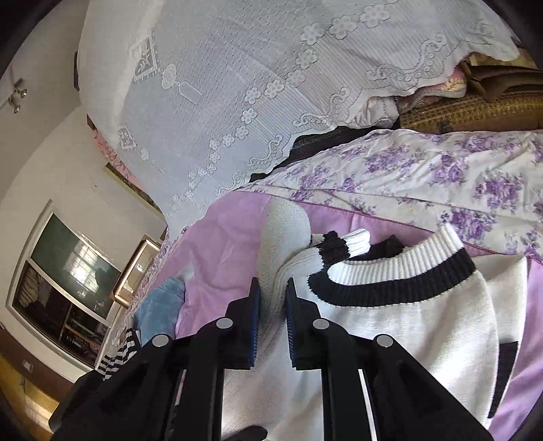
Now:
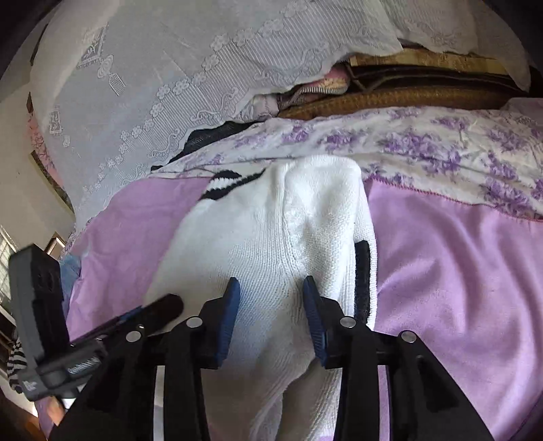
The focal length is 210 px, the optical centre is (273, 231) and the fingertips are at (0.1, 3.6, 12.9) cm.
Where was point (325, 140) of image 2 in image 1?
[485, 189]
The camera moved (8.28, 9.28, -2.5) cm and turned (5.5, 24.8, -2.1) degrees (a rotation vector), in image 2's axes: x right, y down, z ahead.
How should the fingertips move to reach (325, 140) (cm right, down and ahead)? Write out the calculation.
Same point in image 1: (485, 189)
Lens distortion: large, but it mostly cancels out here
Corrected for the turn = (485, 189) rotated by (-5.5, -24.8, 2.1) degrees = (351, 222)
Disparity in y = 222 - 140 = 82 px
Pixels from centre = 222 - 231 = -9 px
Depth = (focal length * move down - pixels from centre * move ahead) / disparity = (210 * 9.28 - (-9) * (-2.5)) / 82 = (1948.8 - 22.5) / 82 = 1926.3 / 82 = 23.5 cm
Right of the camera: about 6.5 cm
Down from the camera: about -11.2 cm
Offset = (right, down, depth) - fingertips = (6.5, -11.2, 23.5) - (0.1, 3.6, 12.9) = (6.4, -14.8, 10.6) cm
Between the fingers? no
